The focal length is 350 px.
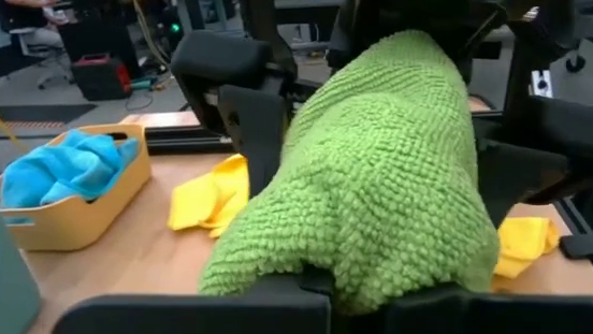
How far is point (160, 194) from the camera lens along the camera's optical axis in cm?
50.8

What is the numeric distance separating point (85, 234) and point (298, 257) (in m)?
0.440

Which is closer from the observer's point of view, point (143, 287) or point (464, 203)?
point (464, 203)

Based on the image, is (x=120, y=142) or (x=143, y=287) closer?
(x=143, y=287)

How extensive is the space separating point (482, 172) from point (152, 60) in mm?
4996

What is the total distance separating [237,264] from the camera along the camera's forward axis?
0.070 metres

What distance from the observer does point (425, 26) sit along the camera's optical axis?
124 millimetres

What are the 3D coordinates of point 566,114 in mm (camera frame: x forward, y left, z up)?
(139, -111, 22)

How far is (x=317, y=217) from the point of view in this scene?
0.071 metres

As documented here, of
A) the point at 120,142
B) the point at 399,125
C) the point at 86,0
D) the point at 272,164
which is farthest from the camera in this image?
the point at 86,0

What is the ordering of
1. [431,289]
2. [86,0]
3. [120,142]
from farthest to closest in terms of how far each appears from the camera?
[86,0]
[120,142]
[431,289]

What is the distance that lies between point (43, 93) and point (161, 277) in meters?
5.032

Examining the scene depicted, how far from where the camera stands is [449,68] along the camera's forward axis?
0.374 feet

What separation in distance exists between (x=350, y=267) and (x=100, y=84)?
443.0 cm

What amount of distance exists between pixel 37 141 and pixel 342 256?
377.5cm

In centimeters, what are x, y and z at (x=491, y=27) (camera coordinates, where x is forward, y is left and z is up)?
(11.5, -6.6, 4.7)

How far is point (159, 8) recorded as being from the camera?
180.12 inches

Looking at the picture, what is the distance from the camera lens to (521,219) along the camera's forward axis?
0.341 meters

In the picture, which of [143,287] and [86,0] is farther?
[86,0]

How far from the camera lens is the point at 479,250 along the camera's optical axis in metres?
0.069

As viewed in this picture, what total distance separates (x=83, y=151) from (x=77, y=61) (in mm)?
4145

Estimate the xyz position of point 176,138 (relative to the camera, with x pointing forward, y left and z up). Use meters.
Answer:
(0.622, 0.213, 0.051)

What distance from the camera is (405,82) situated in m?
0.104
